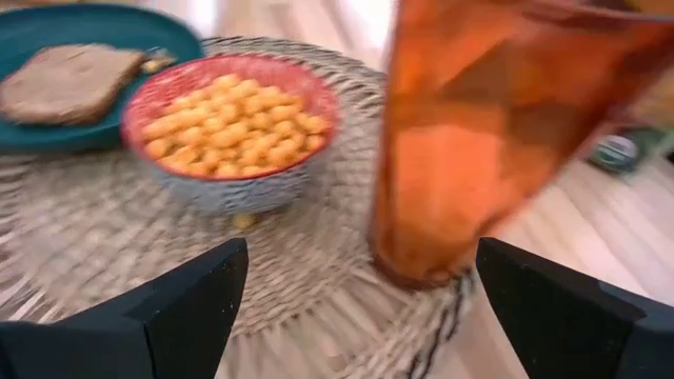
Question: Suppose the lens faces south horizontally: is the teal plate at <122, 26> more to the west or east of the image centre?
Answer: East.

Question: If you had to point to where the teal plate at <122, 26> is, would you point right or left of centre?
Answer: Left.

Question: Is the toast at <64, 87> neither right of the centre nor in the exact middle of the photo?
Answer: Yes.

